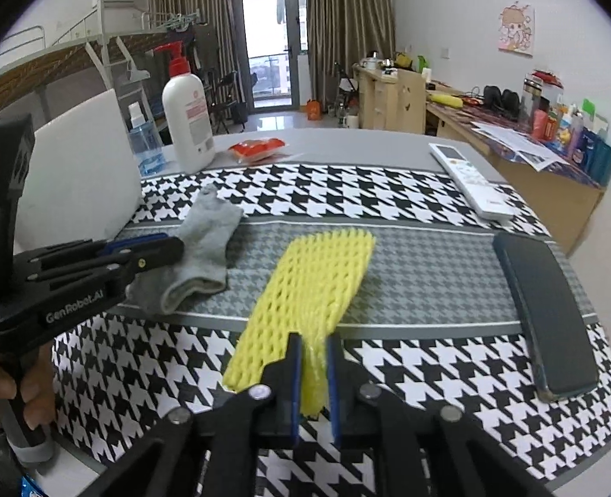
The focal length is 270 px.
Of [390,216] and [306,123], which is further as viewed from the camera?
[306,123]

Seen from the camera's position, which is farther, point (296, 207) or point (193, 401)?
point (296, 207)

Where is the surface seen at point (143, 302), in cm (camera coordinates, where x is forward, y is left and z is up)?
(16.2, 11.7, -3.6)

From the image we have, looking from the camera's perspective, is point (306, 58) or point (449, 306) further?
point (306, 58)

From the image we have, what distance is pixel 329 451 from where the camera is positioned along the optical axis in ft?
0.344

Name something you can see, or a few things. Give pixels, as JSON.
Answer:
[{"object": "yellow foam mesh sleeve", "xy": [313, 289]}, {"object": "dark flat case", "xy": [541, 311]}]

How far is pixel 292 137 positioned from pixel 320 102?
10.741ft

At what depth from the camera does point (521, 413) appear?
0.098 metres

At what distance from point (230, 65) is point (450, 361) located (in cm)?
400.5

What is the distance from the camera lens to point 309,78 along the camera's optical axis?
315.8 cm

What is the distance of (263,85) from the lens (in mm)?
3319

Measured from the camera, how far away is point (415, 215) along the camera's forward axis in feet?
0.804

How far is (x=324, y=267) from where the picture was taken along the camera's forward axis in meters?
0.162

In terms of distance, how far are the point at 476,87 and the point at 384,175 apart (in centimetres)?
156.9

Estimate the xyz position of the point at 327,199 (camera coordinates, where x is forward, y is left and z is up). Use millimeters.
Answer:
(269, -23, 50)

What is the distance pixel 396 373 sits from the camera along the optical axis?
5.29 inches

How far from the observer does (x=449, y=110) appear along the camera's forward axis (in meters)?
0.679

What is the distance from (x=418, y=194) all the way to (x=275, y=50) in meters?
3.865
